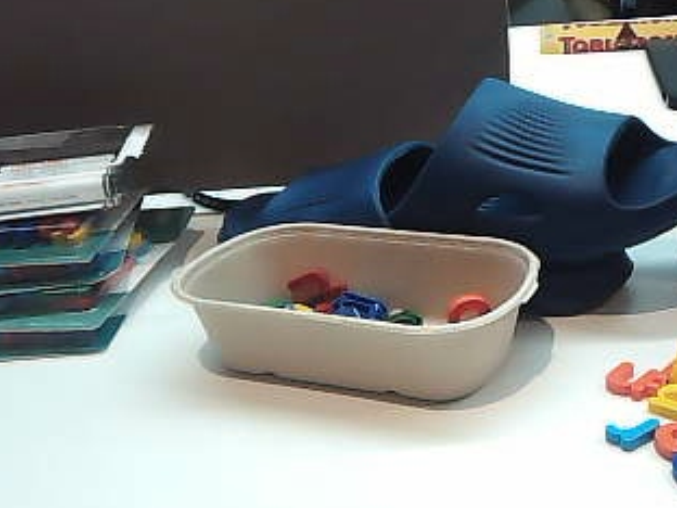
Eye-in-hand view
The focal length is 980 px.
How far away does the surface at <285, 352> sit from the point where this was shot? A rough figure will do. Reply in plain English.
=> Along the camera's viewing axis, the surface at <285, 352> is 50 cm out.
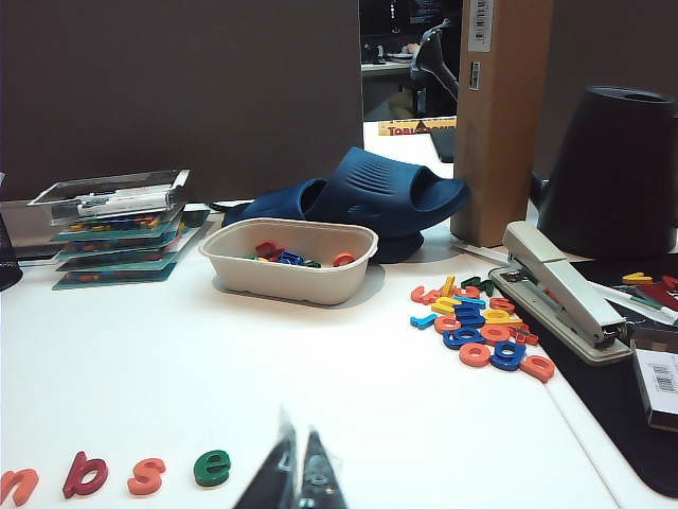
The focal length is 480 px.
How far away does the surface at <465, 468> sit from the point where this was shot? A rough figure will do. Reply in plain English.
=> Along the camera's viewing axis, the surface at <465, 468> is 30 cm out.
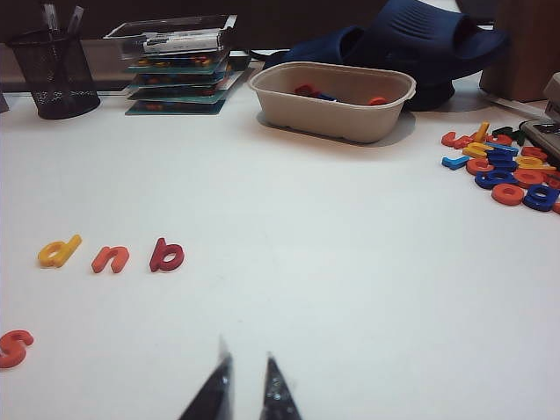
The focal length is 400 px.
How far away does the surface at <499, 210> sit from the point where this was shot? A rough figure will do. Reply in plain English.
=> Along the camera's viewing axis, the surface at <499, 210> is 33 cm out.
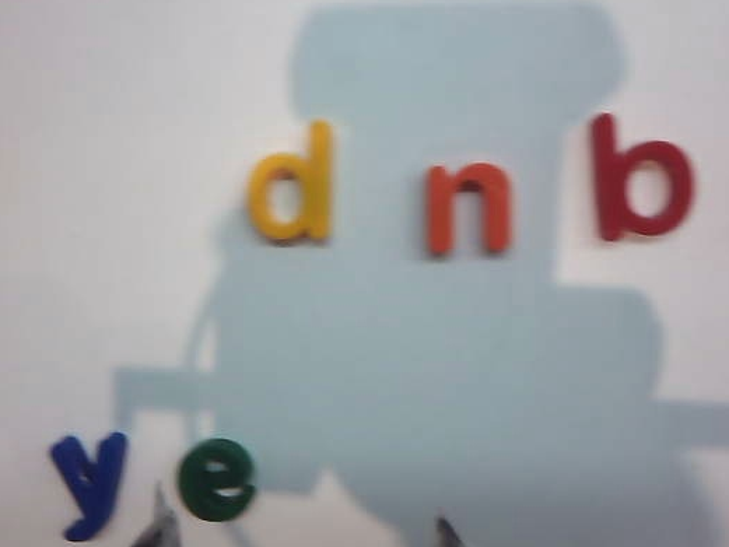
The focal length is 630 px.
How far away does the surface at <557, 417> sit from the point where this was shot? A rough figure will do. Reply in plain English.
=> Along the camera's viewing axis, the surface at <557, 417> is 17 cm out.
